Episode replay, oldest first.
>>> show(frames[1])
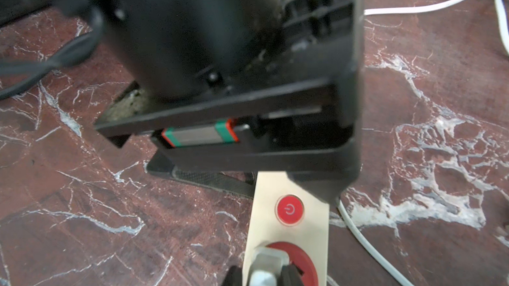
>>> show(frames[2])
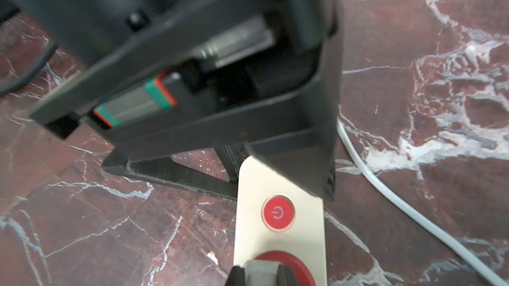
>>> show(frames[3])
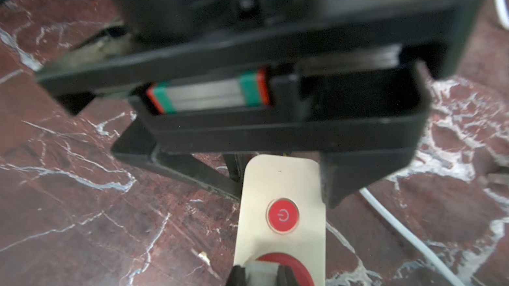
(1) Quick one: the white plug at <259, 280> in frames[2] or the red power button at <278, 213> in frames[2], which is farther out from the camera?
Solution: red power button
